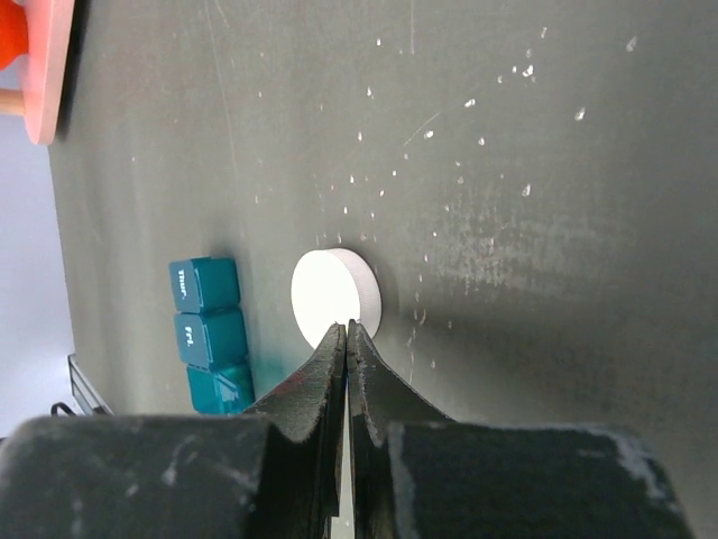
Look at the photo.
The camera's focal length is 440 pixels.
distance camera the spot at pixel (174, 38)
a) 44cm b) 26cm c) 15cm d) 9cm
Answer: b
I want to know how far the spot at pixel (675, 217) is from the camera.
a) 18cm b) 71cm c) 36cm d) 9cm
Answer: d
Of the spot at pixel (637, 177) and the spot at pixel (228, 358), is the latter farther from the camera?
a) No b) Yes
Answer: b
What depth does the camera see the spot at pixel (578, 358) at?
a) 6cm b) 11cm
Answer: b
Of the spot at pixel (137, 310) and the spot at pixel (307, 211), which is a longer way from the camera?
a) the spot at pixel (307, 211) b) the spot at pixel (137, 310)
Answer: b
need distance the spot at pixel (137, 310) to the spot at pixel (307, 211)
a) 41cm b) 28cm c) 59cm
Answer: b
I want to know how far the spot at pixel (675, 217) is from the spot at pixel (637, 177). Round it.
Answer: 1cm
